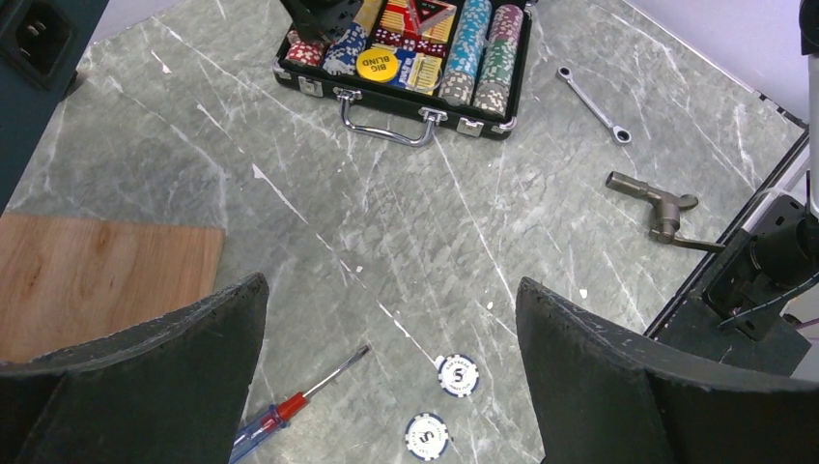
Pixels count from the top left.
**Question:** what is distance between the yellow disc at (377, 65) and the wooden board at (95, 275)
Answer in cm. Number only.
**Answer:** 37.4

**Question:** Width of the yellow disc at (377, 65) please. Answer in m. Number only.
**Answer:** 0.051

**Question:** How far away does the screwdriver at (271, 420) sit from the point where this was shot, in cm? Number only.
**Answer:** 36.3

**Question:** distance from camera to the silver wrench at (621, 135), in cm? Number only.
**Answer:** 54.0

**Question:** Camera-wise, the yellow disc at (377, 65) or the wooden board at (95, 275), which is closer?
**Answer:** wooden board

